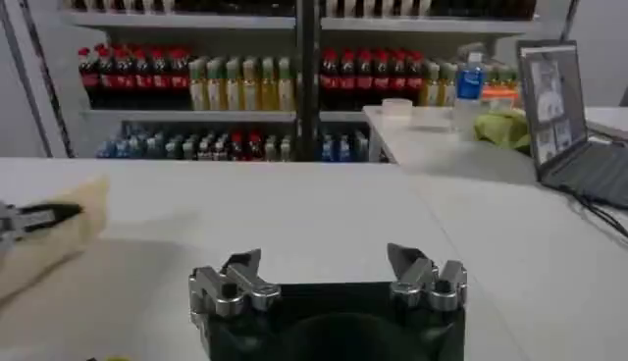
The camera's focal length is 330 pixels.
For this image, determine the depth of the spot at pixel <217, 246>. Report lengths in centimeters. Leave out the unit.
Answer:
39.6
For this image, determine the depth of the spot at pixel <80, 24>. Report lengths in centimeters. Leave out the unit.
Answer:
123.0
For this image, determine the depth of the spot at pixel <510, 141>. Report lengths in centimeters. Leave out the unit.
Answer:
78.0
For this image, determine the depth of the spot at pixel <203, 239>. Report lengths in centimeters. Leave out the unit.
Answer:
40.8
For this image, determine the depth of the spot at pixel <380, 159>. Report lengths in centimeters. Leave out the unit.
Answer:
126.4
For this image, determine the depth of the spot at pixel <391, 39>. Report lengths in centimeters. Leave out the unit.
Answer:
153.1
